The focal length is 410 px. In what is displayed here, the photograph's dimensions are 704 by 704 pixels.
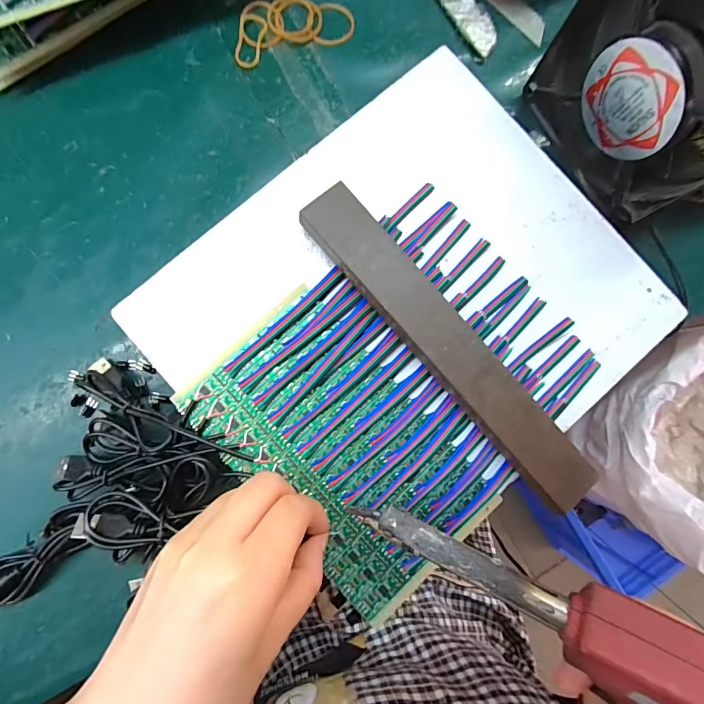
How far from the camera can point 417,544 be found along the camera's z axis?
18.3 centimetres

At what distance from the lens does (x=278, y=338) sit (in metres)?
0.23

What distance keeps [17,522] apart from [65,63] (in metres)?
0.30

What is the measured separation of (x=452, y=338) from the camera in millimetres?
215

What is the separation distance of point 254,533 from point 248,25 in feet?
1.05

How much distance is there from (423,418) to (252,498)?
0.10m

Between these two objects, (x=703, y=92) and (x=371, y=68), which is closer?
(x=703, y=92)

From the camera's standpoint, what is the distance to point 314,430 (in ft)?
0.74

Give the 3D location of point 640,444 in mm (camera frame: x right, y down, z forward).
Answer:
(388, 124, 549)

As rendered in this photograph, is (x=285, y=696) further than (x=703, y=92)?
Yes

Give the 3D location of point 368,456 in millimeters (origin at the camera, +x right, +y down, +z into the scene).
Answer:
(9, 58, 227)

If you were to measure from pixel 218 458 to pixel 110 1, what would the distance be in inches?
11.82

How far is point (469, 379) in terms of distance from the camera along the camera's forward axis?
21.4 centimetres

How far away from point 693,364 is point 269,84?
0.61 meters

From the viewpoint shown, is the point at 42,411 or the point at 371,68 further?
the point at 371,68

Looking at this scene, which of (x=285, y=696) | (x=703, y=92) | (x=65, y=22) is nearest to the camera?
(x=703, y=92)

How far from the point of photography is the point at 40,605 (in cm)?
24.7

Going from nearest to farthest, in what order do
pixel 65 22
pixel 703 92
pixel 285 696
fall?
pixel 703 92 → pixel 285 696 → pixel 65 22

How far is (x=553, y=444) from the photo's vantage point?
0.21 metres

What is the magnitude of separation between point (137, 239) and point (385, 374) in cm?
18.6

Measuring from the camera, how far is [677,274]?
274mm

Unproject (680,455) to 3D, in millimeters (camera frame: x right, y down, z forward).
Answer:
(521, 163, 646)

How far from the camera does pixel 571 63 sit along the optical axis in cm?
25.3
